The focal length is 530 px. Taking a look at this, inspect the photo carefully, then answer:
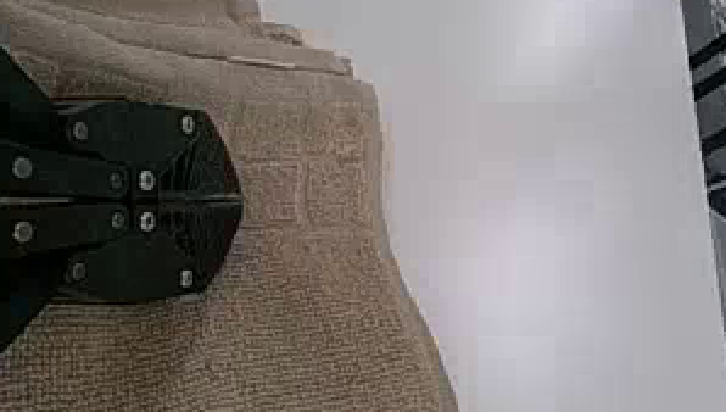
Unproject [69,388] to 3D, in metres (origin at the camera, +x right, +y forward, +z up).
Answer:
(-0.091, 0.175, -0.057)

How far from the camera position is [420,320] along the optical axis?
0.768 ft

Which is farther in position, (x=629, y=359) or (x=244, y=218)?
(x=629, y=359)

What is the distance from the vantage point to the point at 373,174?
9.99 inches

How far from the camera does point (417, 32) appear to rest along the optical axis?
13.48 inches

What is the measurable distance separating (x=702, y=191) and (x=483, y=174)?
25.8cm

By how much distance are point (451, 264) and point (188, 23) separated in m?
0.17

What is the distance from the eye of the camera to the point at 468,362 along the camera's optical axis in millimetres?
254

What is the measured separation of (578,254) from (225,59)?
9.27 inches

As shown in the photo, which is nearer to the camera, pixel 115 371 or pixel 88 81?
pixel 115 371

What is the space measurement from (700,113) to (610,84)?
243.6cm

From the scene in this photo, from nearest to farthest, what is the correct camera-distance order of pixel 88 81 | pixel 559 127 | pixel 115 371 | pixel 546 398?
pixel 115 371
pixel 88 81
pixel 546 398
pixel 559 127

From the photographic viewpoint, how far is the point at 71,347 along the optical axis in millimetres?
179

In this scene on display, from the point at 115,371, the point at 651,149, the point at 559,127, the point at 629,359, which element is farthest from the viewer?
the point at 651,149

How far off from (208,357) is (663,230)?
0.34 meters

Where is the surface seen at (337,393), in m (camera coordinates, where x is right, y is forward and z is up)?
(-0.009, 0.208, -0.073)

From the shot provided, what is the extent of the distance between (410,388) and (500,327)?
7.5 cm

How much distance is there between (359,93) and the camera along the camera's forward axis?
0.26 metres

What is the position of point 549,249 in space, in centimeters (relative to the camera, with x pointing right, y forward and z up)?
(11.4, 31.5, -2.7)

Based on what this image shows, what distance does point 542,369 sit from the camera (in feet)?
0.90

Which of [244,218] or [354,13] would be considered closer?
[244,218]

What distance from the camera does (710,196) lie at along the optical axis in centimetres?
213.6

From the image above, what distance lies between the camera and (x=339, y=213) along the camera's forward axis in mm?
239
